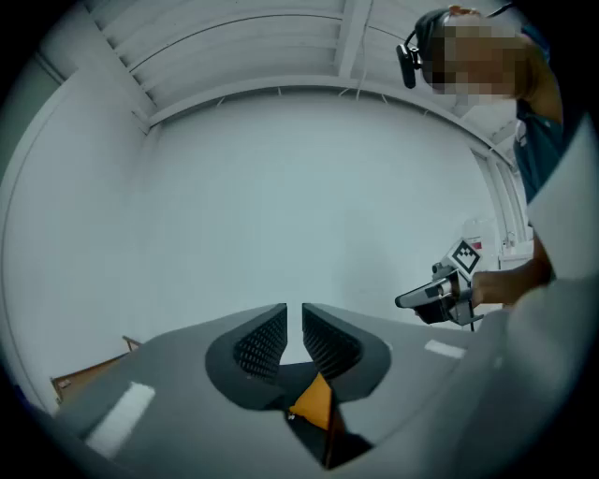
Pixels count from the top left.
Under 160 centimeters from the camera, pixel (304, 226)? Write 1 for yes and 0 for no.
1

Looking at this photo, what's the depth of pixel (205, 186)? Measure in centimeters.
84.7 centimeters

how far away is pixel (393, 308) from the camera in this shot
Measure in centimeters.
74.8 centimeters

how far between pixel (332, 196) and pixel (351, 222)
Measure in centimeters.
19.7 centimeters

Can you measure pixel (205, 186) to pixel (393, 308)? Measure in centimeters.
149.4 centimeters

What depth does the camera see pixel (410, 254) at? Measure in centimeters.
80.9 centimeters

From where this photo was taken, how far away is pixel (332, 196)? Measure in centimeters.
85.7 centimeters

